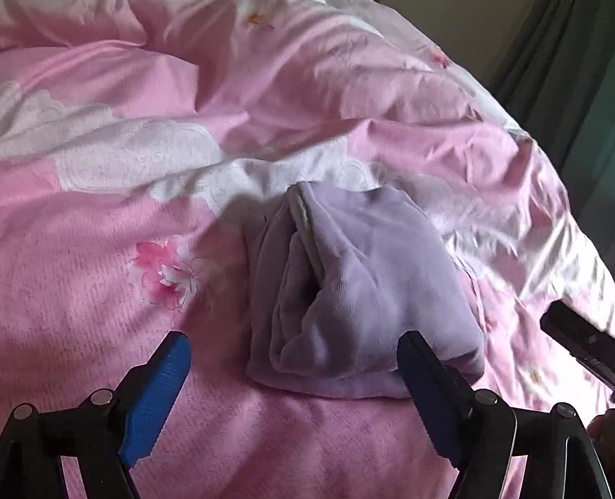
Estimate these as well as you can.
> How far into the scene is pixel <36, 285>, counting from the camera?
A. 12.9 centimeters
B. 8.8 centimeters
A
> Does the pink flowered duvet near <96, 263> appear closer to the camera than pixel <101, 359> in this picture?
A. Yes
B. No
B
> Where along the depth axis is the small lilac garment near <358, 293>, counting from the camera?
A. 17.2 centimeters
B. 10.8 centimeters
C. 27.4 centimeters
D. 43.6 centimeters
A
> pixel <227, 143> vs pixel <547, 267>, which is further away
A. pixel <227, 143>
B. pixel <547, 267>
B
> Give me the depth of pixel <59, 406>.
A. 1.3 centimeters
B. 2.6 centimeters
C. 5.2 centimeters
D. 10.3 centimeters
D
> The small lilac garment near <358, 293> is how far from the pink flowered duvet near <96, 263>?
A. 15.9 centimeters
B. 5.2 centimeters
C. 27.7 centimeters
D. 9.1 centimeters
A
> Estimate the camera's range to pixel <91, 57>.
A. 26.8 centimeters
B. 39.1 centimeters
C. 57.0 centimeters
A
